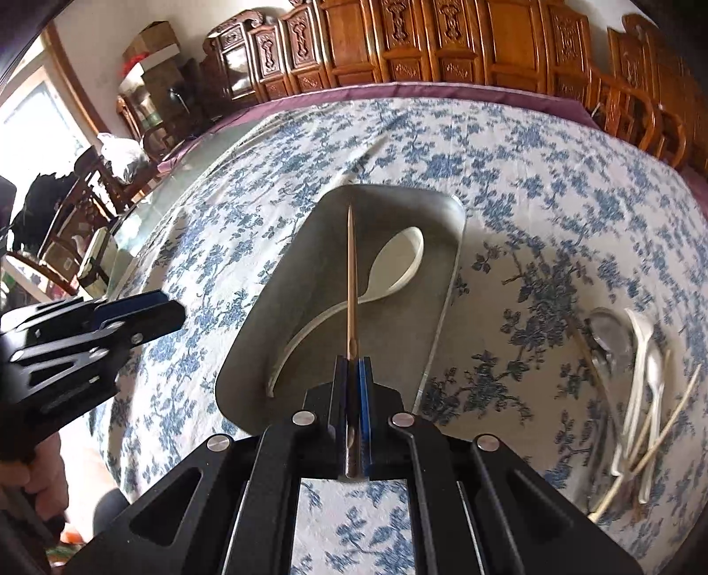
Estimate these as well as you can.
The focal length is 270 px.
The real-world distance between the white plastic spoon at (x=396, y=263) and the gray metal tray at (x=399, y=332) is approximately 5.4 cm.
